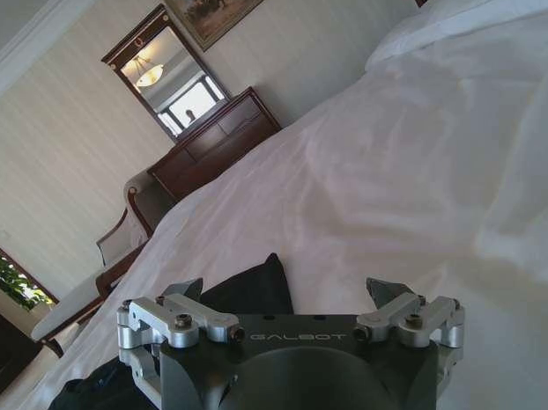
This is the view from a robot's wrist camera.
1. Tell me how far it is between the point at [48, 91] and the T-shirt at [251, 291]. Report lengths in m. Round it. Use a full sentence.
A string stretched from the point at [48, 91] to the T-shirt at [251, 291] would measure 3.72 meters.
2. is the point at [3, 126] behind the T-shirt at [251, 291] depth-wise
yes
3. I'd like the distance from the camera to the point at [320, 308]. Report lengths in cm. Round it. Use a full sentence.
The point at [320, 308] has a depth from the camera of 30 centimeters.
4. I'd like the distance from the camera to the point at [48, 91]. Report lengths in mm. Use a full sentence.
From where the picture was taken, the point at [48, 91] is about 3217 millimeters away.
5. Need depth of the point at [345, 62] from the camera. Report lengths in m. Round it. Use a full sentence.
In this image, the depth of the point at [345, 62] is roughly 3.14 meters.
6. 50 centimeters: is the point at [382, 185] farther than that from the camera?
no
